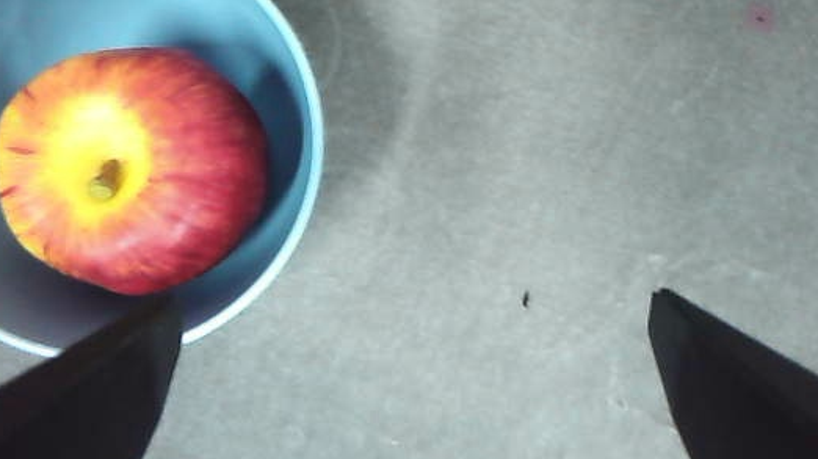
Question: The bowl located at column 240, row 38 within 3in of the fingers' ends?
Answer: No.

